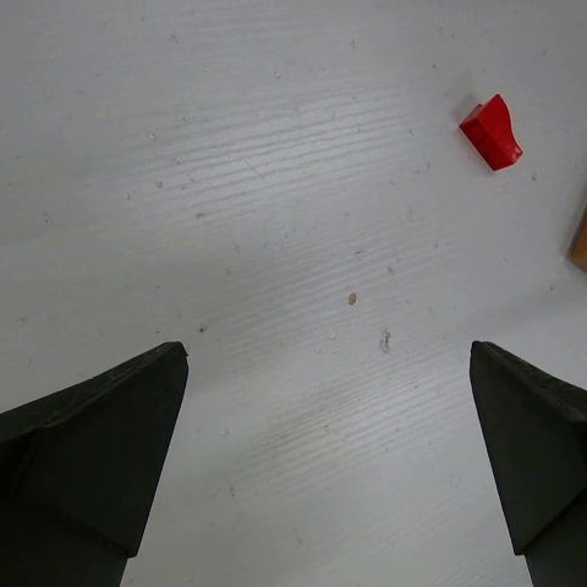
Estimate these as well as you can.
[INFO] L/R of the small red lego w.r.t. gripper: right
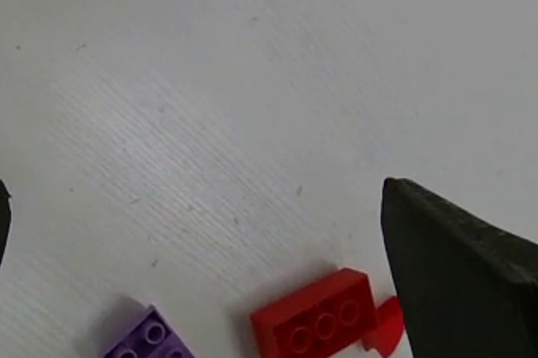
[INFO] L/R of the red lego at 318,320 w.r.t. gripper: right
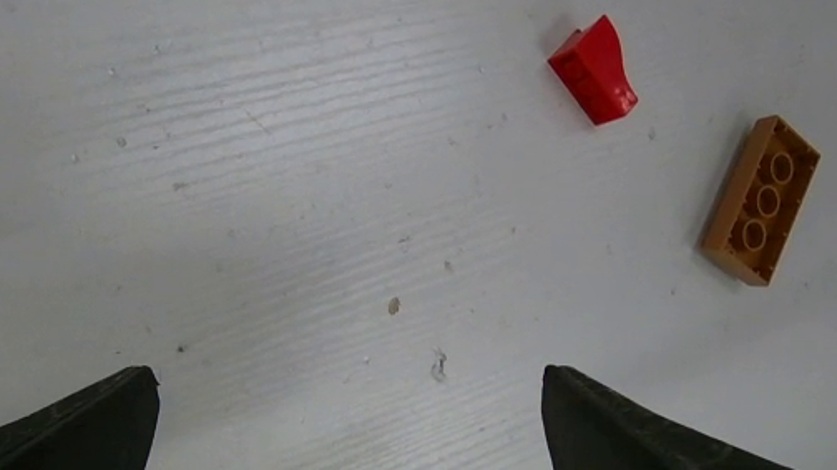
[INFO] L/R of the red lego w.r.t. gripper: right
